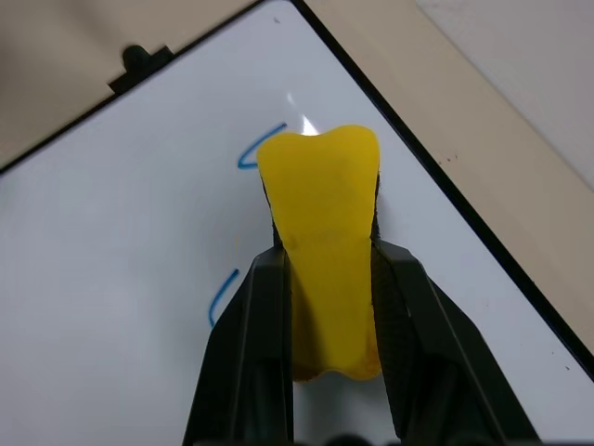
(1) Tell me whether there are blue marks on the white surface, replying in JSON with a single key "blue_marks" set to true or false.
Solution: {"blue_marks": true}
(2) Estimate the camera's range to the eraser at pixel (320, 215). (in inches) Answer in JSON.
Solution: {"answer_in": 3.9}
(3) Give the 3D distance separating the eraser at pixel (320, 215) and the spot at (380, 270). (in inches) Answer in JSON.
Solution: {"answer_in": 0.9}
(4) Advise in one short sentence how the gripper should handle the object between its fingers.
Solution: Keep a steady, moderate grip on its narrower middle so it doesn't slip or get squashed.
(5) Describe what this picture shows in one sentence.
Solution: A black two-fingered gripper holds a yellow object with a wavy outline in front of a white board that has blue marks and a black edge.
